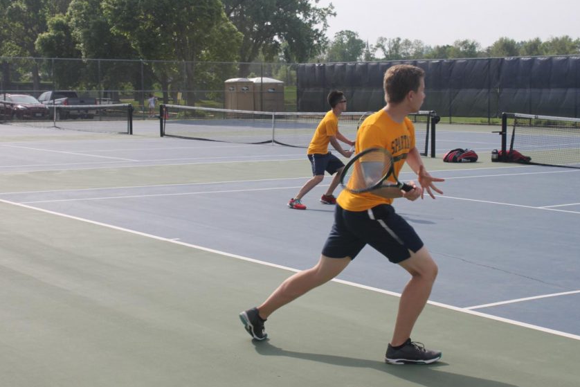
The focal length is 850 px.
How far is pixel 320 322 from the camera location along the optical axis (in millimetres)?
5838

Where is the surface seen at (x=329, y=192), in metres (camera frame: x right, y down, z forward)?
(0.56, -0.02, 11.99)

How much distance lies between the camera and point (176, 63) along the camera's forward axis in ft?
144

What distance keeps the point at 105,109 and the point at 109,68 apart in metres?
3.07

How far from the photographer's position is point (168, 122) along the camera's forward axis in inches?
1553

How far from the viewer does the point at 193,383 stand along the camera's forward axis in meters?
4.56

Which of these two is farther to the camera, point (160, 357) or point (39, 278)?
point (39, 278)

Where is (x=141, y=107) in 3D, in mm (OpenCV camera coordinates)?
(-7664, -4430, 43690)

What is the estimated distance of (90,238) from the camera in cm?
902

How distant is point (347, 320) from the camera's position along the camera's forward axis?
19.4 ft

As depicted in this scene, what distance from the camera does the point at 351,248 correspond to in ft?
16.4

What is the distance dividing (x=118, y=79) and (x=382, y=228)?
4002 cm

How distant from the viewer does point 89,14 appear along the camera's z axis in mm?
51075

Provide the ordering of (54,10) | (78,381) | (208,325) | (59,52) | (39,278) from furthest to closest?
1. (54,10)
2. (59,52)
3. (39,278)
4. (208,325)
5. (78,381)

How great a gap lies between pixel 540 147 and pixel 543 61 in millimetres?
14008

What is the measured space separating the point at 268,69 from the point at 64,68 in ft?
34.1

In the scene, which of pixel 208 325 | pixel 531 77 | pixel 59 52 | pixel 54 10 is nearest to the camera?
pixel 208 325

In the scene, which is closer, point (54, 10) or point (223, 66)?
point (223, 66)

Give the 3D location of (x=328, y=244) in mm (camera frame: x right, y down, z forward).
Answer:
(229, 301, 5046)

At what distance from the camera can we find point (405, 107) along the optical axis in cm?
483

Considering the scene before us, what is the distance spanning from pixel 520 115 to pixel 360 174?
1513 cm

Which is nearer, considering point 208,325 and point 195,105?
point 208,325

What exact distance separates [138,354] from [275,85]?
39.9 meters
